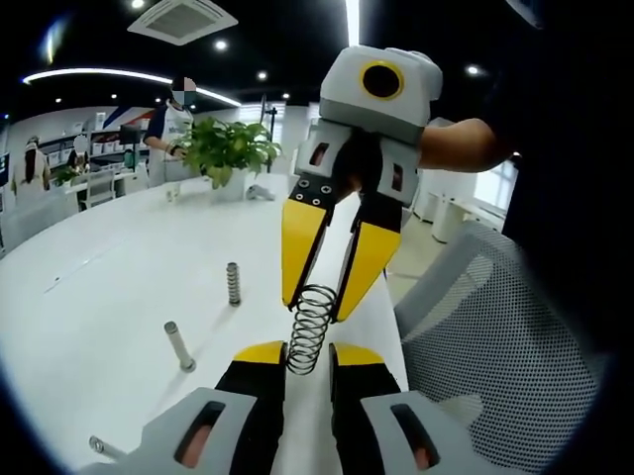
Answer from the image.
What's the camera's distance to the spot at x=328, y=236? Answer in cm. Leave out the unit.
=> 51
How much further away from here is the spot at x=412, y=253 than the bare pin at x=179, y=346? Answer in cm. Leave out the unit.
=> 249
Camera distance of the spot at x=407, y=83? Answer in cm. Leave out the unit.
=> 9
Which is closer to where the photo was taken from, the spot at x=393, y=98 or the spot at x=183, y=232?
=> spot at x=393, y=98
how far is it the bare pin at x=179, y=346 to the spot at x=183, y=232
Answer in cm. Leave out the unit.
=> 38
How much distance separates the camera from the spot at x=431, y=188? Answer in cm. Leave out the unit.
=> 379
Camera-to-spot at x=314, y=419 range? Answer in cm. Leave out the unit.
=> 13
